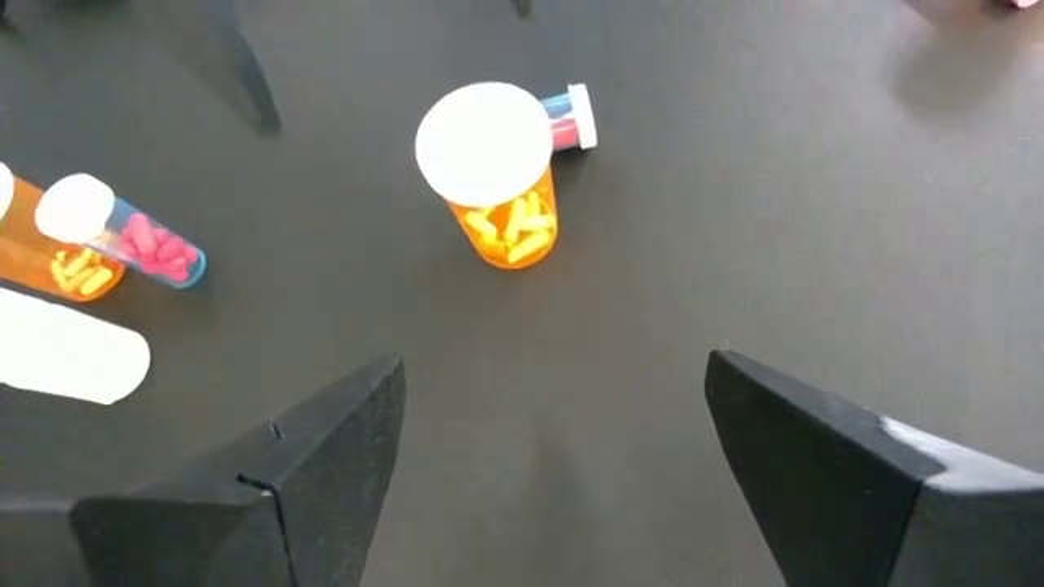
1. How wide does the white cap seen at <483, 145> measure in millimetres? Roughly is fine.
~45 millimetres
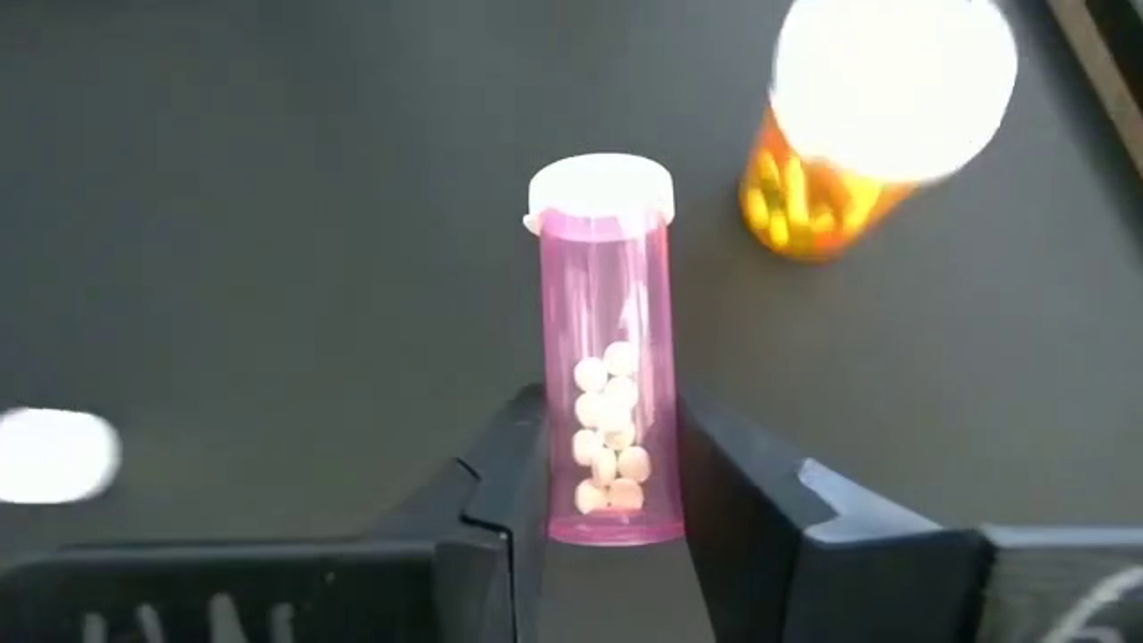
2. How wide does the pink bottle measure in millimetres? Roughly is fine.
~21 millimetres
